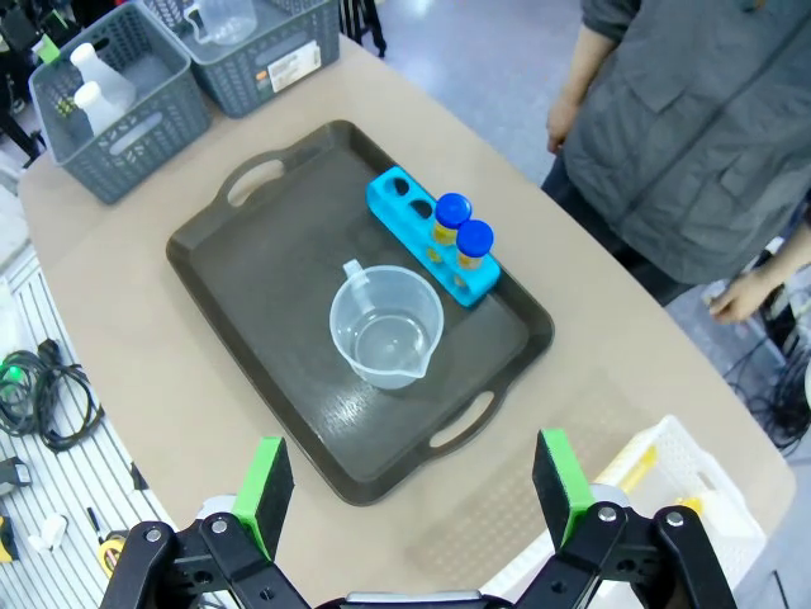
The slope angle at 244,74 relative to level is 85 degrees.
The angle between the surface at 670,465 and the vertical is 14 degrees.
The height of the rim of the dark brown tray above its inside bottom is 2.4 centimeters.
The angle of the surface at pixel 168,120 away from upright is 4 degrees.
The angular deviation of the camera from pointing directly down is 19 degrees.
